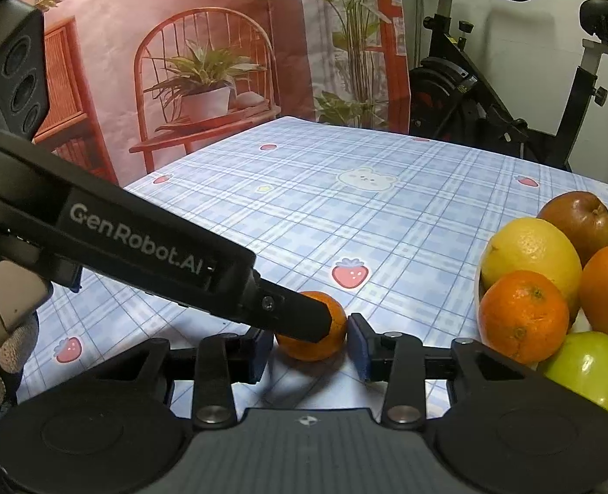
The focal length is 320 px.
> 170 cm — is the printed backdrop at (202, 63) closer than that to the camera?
Yes
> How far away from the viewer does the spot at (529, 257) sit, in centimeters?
12.4 cm from the camera.
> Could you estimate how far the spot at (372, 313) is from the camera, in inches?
Looks like 7.1 in.
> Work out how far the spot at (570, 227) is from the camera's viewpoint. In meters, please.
Close to 0.137 m.
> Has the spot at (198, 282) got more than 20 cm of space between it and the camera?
No
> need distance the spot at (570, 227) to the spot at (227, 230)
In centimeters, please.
Best guess: 25.7 cm.
